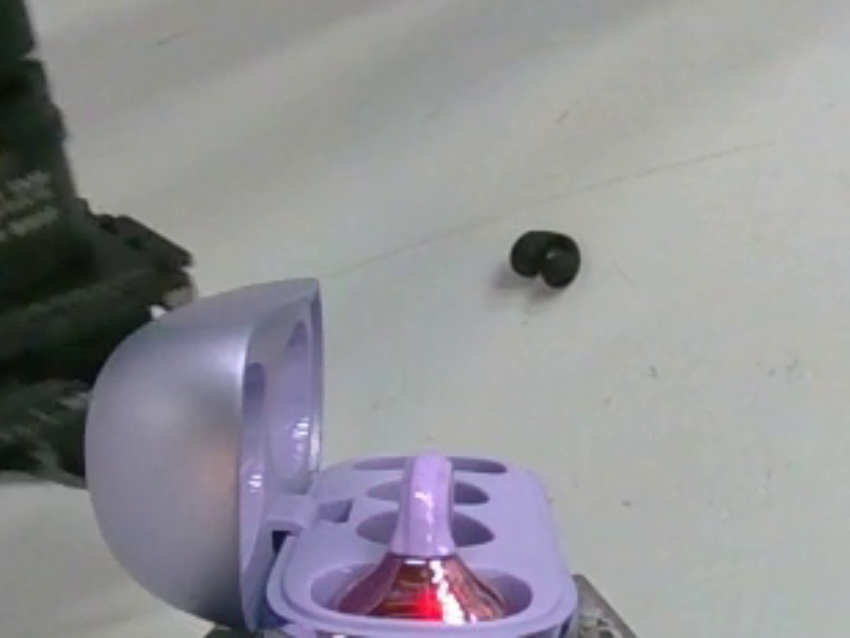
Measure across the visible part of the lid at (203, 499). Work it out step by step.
Actual size ≈ 2.9 cm
Edges: (203, 301), (203, 617)
Apparent size = 617 − 301 = 316 px
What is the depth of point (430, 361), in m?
0.451
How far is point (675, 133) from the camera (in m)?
0.449
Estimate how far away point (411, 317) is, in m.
0.466
